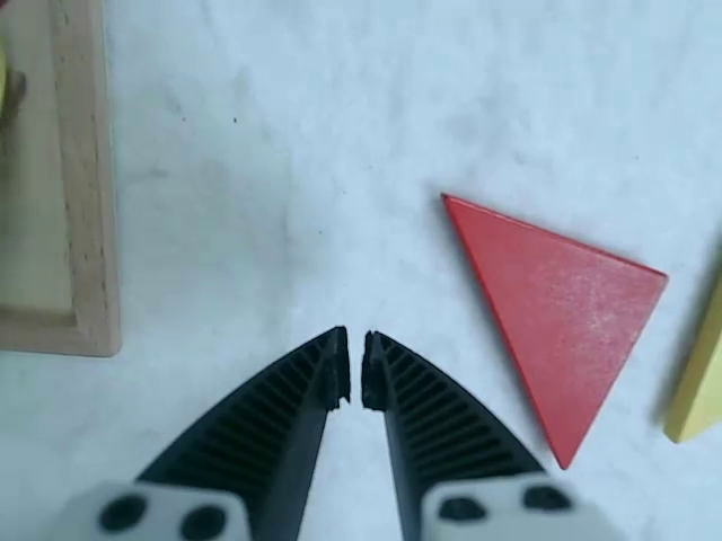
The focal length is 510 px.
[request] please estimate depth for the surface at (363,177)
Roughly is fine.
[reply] Somewhere near 14 cm.
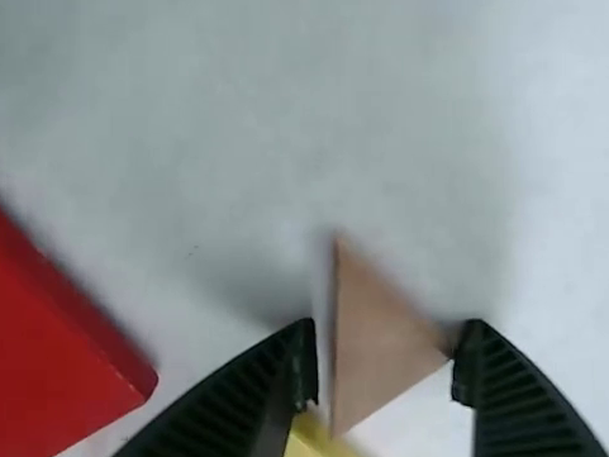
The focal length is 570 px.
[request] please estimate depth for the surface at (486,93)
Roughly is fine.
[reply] Somewhere near 10 cm.
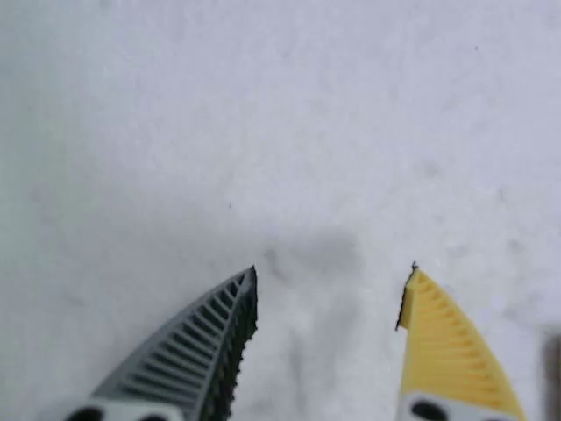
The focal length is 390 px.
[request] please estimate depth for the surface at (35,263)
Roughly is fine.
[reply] Somewhere near 14 cm.
